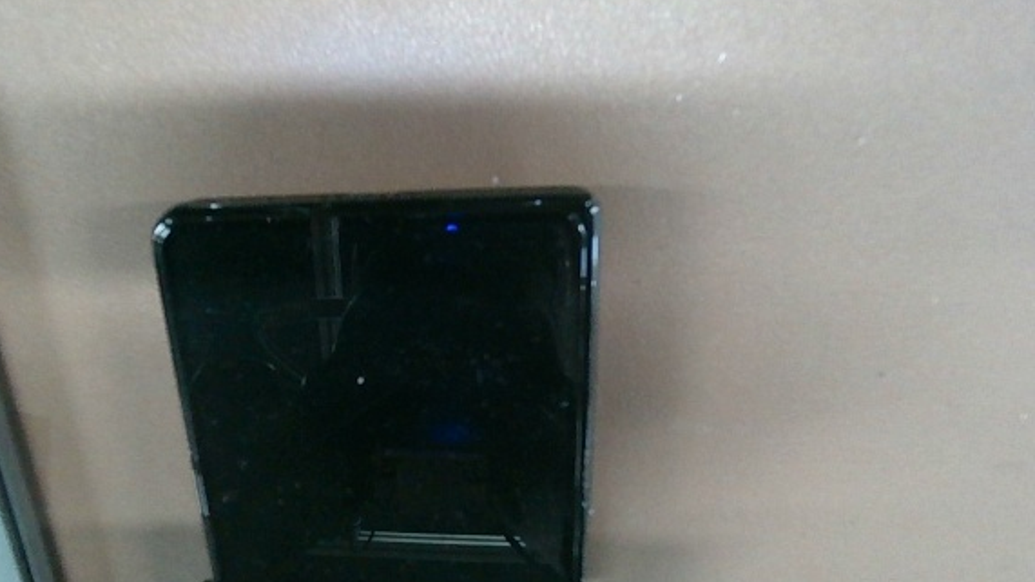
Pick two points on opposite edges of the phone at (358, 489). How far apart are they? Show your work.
Physical span: about 6.8 cm
Edge pixels: (200, 492), (586, 486)
Span in pixels = sqrt((586 - 200)^2 + (492 - 486)^2) = 386 px
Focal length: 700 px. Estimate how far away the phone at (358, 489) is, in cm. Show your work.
Distance = focal length * physical span / span in pixels = 700 * 6.8 / 386 = 12.3 cm
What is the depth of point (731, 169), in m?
0.122
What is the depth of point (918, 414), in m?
0.137
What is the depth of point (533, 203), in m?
0.106
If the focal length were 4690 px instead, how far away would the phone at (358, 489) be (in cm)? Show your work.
Distance = focal length * physical span / span in pixels = 4690 * 6.8 / 386 = 82.6 cm
